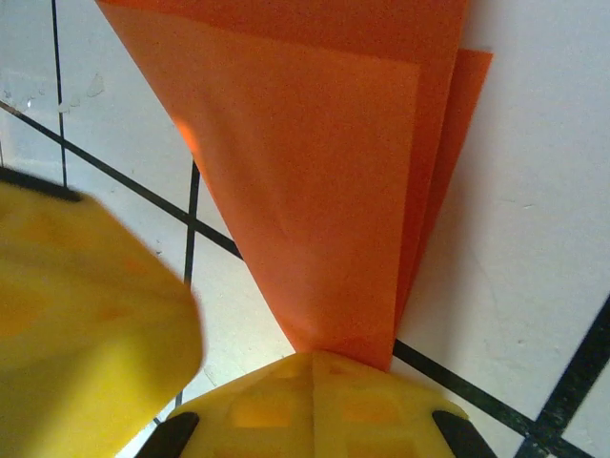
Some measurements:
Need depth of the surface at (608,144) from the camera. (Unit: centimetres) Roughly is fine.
5 centimetres
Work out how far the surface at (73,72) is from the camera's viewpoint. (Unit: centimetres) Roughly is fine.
15 centimetres
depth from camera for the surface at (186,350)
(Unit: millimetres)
67 millimetres
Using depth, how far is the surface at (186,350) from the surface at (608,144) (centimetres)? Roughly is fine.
7 centimetres
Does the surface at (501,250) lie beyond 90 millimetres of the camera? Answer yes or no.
No
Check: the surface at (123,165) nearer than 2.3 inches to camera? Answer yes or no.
No
